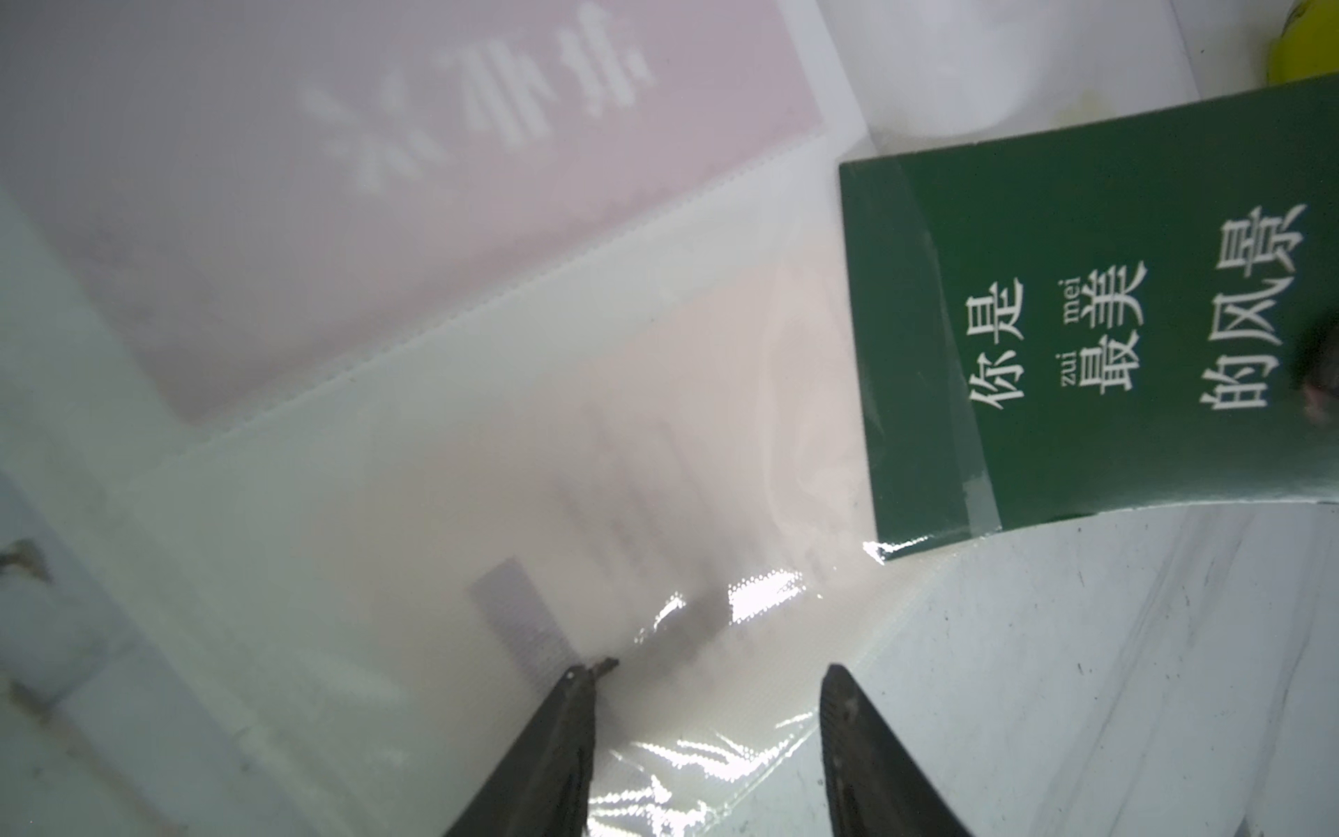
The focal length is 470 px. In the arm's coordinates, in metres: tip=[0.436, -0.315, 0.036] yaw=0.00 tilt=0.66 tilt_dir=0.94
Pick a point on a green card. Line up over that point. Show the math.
Green card: at (1095, 277)
Spot straight below the gripper: (669, 659)
Gap right in the picture ~ 0.104 m
Gap up in the picture ~ 0.086 m
Picture right, in the arm's axes = (cos(yaw), sin(yaw)) = (cos(0.00), sin(0.00)) = (1.000, 0.000)
Picture up, in the arm's axes = (-sin(yaw), cos(yaw)) = (0.000, 1.000)
Move = gap right * picture right + gap up * picture up = 0.104 * (1.000, 0.000) + 0.086 * (0.000, 1.000) = (0.104, 0.086) m
Goal = tip + move = (0.436, -0.315) + (0.104, 0.086) = (0.540, -0.229) m
Length of the move = sqrt(0.104**2 + 0.086**2) = 0.135 m
Lined up to begin with (within 0.02 m)? 0.135 >= 0.02, so no
